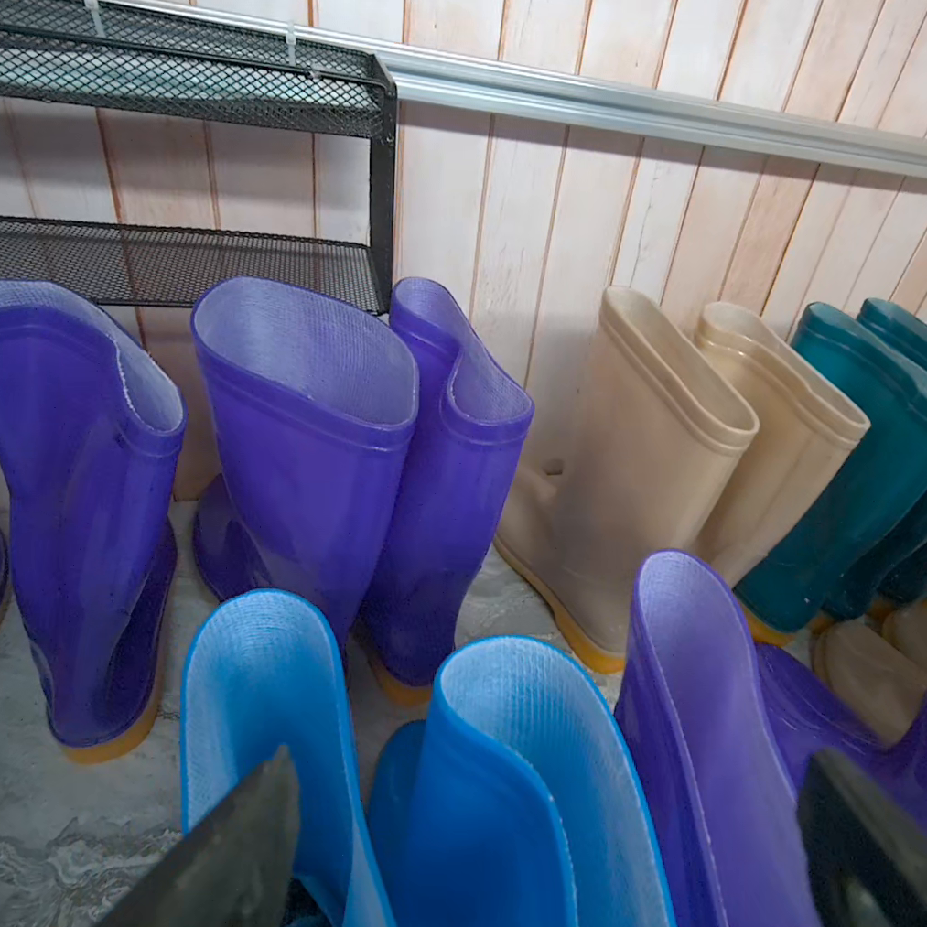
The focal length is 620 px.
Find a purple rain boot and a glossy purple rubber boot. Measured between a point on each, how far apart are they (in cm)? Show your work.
Purple rain boot: at (80, 405), depth ≈ 33.3 cm
Glossy purple rubber boot: at (476, 409), depth ≈ 31.4 cm
Offset in the image plane ≈ 21.7 cm
Depth offset = 33.3 - 31.4 = 1.9 cm
Distance = sqrt(offset in the image plane^2 + depth offset^2) = sqrt(21.7^2 + 1.9^2) = 21.8 cm
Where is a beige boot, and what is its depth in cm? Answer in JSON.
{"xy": [665, 425], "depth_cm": 38.4}
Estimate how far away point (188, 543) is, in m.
0.544
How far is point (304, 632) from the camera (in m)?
0.210
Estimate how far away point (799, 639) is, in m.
0.583
